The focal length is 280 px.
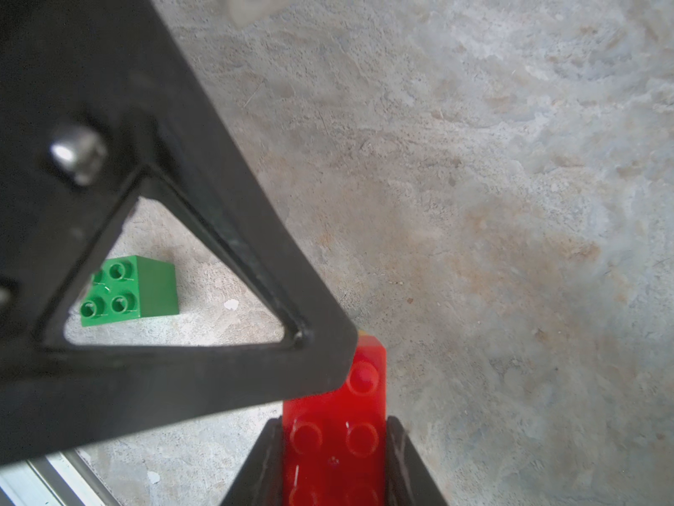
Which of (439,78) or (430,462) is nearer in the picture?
(430,462)

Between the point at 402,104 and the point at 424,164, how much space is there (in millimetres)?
45

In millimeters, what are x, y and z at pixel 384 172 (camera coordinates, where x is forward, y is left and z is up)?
(202, -33, 52)

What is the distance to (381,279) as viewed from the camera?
19.1 cm

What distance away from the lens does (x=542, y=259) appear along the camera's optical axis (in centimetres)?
19.6

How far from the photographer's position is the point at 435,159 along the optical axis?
205 mm

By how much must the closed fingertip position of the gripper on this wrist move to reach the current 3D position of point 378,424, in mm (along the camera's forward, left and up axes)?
(-13, -13, 9)

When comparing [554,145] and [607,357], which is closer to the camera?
[607,357]

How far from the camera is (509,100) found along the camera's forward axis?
0.21 m

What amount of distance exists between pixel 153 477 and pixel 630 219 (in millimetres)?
355

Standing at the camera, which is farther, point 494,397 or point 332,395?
point 494,397

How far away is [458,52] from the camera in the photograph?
219 mm

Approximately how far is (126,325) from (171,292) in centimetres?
3.8

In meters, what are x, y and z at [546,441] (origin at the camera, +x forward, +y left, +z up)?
(0.179, -0.134, -0.113)

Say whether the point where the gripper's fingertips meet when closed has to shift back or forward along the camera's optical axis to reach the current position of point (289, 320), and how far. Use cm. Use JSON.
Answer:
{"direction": "back", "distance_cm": 2.8}

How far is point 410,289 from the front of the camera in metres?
0.19

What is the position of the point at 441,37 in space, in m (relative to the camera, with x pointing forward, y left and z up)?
(0.221, -0.078, 0.149)

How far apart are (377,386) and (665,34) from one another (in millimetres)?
334

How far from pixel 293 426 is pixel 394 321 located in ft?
0.39

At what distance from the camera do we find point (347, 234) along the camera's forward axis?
0.639 ft

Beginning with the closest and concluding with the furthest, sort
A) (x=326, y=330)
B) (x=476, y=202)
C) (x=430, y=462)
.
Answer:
(x=326, y=330) < (x=430, y=462) < (x=476, y=202)

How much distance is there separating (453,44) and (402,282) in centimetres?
17.1

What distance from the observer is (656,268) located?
197mm

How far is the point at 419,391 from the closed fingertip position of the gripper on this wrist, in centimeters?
10.8

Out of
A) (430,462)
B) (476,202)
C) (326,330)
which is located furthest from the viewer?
(476,202)

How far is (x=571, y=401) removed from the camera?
18.3 centimetres

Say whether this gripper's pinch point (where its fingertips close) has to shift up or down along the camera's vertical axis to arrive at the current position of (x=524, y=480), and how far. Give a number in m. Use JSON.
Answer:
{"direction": "down", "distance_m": 0.079}
